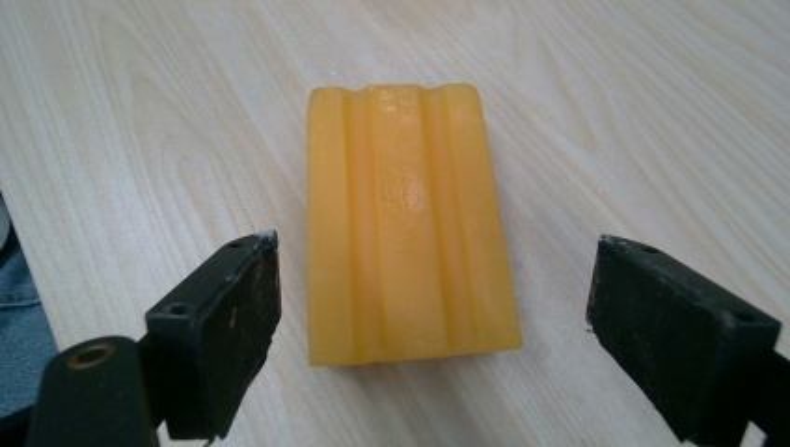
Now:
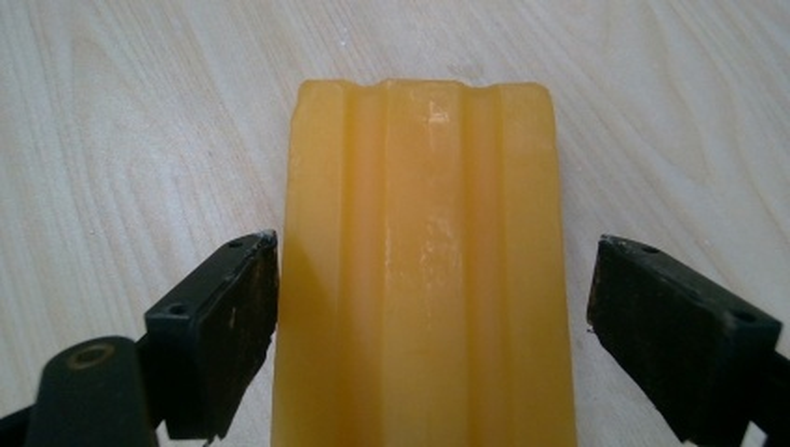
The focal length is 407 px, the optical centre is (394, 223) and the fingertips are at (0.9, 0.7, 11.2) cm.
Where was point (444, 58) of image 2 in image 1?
[406, 79]
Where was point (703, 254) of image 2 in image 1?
[599, 199]
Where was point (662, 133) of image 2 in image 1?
[562, 121]
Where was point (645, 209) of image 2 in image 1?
[556, 171]
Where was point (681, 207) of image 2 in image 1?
[580, 168]
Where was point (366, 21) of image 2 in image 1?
[349, 58]
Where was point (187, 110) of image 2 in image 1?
[222, 125]
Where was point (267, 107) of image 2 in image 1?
[282, 119]
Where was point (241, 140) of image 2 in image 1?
[266, 146]
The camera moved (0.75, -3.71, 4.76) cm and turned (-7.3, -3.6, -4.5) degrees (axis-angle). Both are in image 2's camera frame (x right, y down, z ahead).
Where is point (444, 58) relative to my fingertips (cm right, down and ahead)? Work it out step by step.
In image 1: (406, 79)
Lens distortion: small
Corrected for the turn = (406, 79) rotated by (7.3, 3.6, 4.5) degrees = (447, 19)
Shift in y = 19 − 58 = -39 px
Pixels from centre = 19 − 223 = -204 px
Depth = (focal length × move down − pixels from centre × move ahead) / shift = (407 × (-3.71) − (-204) × 4.76) / (-39) = (-1509.97 − (-971.04)) / (-39) = -538.93 / (-39) = 13.8 cm
Right of the camera = (x − centre x) × depth / focal length = (444 − 394) × 13.8 / 407 = 1.7 cm
Down from the camera = (y − centre y) × depth / focal length = (58 − 223) × 13.8 / 407 = -5.6 cm
Offset = (right, down, depth) − fingertips = (1.7, -5.6, 13.8) − (0.9, 0.7, 11.2) = (0.8, -6.3, 2.6) cm
Between the fingers? no
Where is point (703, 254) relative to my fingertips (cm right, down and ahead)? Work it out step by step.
In image 1: (599, 199)
Lens distortion: small
Corrected for the turn = (599, 199) rotated by (7.3, 3.6, 4.5) degrees = (639, 163)
Shift in y = 163 − 254 = -91 px
Pixels from centre = 163 − 223 = -60 px
Depth = (focal length × move down − pixels from centre × move ahead) / shift = (407 × (-3.71) − (-60) × 4.76) / (-91) = (-1509.97 − (-285.6)) / (-91) = -1224.37 / (-91) = 13.5 cm
Right of the camera = (x − centre x) × depth / focal length = (703 − 394) × 13.5 / 407 = 10.2 cm
Down from the camera = (y − centre y) × depth / focal length = (254 − 223) × 13.5 / 407 = 1.0 cm
Offset = (right, down, depth) − fingertips = (10.2, 1.0, 13.5) − (0.9, 0.7, 11.2) = (9.3, 0.3, 2.3) cm
Between the fingers? no
